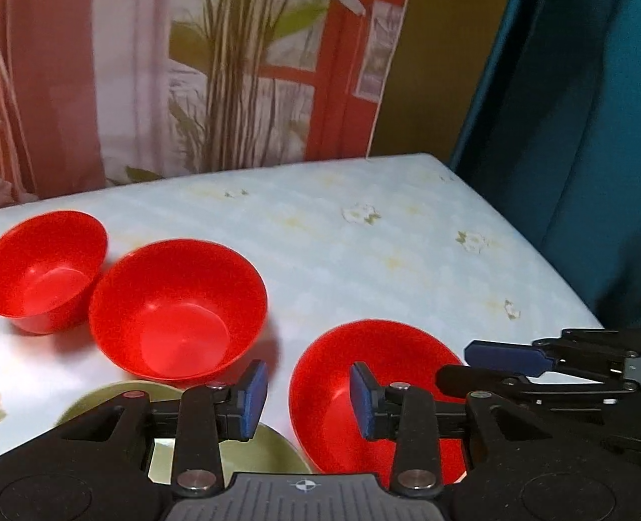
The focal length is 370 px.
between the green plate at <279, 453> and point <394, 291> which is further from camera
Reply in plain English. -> Of the green plate at <279, 453> and point <394, 291>, the camera is farther from point <394, 291>.
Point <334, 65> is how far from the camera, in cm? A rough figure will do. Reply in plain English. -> Point <334, 65> sits 46 centimeters from the camera.
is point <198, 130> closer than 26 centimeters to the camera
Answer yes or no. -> No
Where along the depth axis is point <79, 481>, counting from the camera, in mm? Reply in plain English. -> The camera sees point <79, 481> at a depth of 48 millimeters.
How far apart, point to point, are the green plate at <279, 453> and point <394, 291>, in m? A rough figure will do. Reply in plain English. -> The green plate at <279, 453> and point <394, 291> sit about 0.19 meters from each other.
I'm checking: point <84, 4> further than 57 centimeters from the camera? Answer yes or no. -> No
